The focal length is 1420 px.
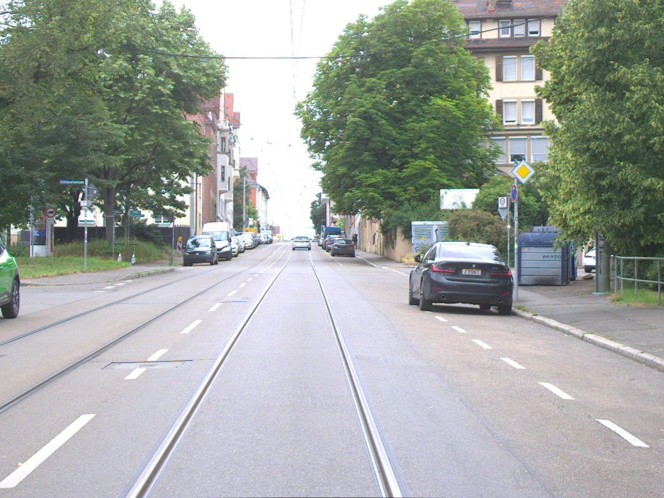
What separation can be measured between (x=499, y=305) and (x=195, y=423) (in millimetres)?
17920

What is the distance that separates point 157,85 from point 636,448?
64.9 metres

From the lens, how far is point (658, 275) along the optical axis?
3292cm

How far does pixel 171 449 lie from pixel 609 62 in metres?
18.2

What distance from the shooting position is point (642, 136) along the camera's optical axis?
25.0 metres

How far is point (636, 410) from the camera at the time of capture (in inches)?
513

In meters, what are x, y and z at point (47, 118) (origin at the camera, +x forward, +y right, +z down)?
(56.44, -11.31, -5.17)

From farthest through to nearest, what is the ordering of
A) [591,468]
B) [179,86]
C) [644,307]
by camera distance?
[179,86], [644,307], [591,468]

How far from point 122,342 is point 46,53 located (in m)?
31.7

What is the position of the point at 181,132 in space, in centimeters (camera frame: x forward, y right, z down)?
(7952, -842, -650)

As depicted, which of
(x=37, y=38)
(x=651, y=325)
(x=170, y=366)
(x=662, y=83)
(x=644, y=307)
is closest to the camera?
(x=170, y=366)

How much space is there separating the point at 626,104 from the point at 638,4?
195cm

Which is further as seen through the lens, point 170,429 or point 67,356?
point 67,356

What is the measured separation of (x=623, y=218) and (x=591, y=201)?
650 cm

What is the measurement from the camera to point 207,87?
78.4 m

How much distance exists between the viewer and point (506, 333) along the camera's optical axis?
74.6 ft

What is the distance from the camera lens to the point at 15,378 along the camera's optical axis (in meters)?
14.6

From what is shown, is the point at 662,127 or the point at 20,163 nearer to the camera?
the point at 662,127

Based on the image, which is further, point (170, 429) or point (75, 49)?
point (75, 49)

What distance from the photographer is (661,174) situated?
25484mm

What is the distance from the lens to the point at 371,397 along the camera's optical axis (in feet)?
42.6

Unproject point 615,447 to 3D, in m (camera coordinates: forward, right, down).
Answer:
(10.61, 2.11, 1.47)

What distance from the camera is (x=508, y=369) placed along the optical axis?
53.3 ft
